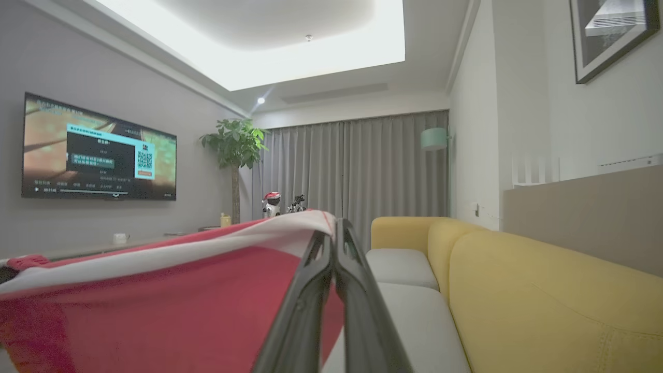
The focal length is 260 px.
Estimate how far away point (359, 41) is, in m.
2.472
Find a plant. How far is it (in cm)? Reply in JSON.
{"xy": [235, 140], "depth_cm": 329.8}
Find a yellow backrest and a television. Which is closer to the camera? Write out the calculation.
Yellow backrest: pixel (558, 311), depth ≈ 39.3 cm
Television: pixel (97, 157), depth ≈ 204.0 cm
Depths: 39.3 < 204.0
Closer to the camera: yellow backrest
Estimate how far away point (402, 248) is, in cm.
256.8
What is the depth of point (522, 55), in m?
1.467
